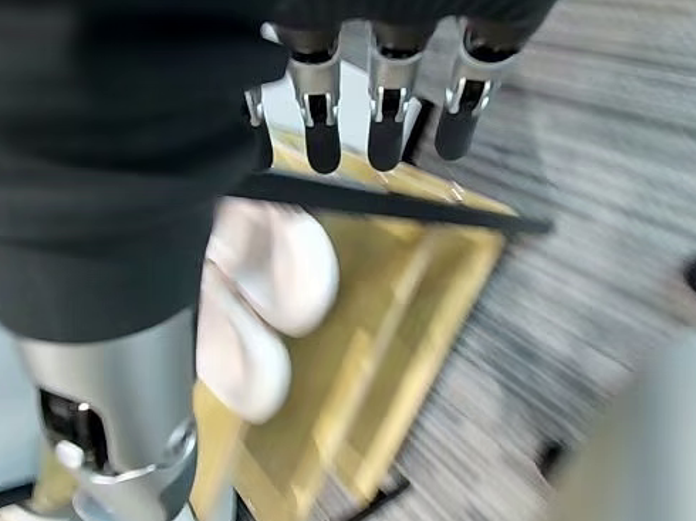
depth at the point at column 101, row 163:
4.7 cm
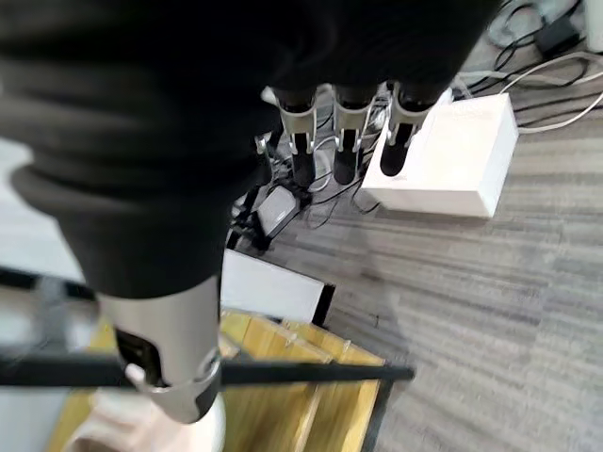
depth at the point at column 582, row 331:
53.6 cm
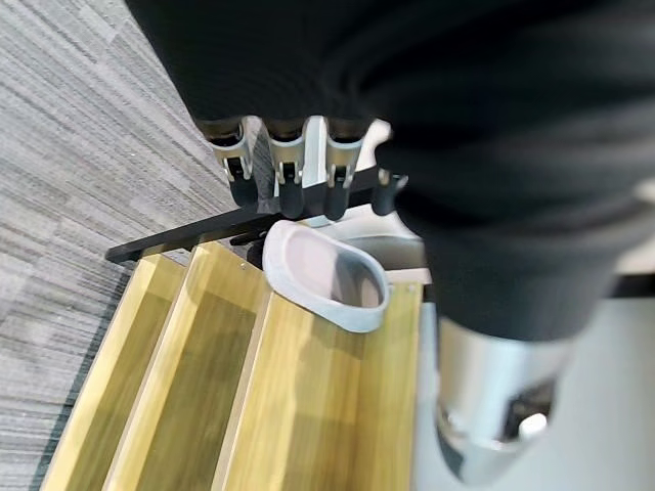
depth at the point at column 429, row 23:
4.4 cm
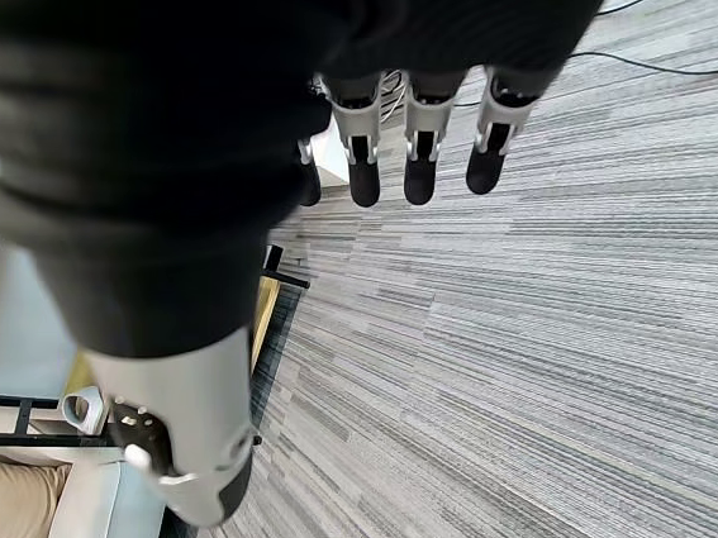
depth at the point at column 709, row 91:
62.7 cm
